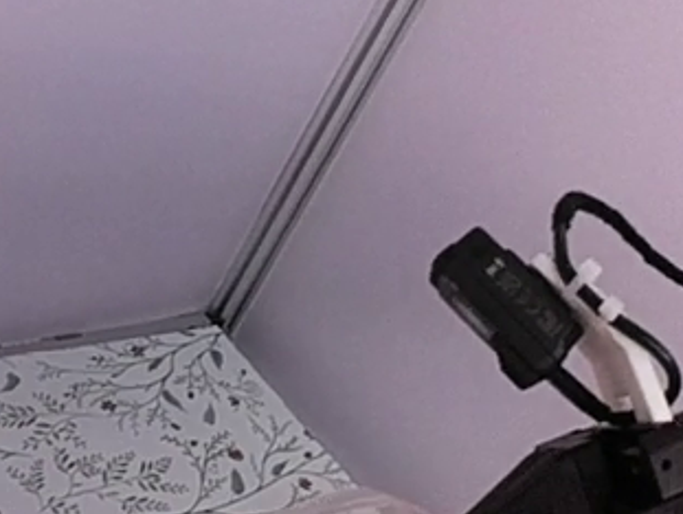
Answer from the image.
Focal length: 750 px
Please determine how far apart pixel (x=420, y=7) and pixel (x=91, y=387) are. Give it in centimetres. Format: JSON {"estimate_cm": 48.7}
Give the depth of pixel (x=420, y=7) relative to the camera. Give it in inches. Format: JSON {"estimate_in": 28.4}
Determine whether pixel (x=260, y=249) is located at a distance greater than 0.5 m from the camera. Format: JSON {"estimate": true}
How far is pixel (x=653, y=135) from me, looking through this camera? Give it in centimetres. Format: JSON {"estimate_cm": 60.8}
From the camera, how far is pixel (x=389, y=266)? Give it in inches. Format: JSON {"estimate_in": 30.1}
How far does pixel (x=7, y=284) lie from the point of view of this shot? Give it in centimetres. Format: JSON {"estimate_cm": 60.3}
